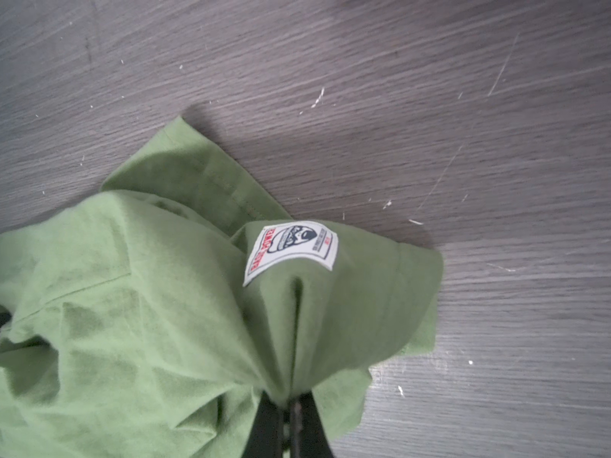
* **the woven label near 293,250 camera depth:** 10 cm
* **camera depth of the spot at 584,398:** 14 cm
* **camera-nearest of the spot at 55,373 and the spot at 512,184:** The spot at 512,184
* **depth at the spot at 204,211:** 18 cm
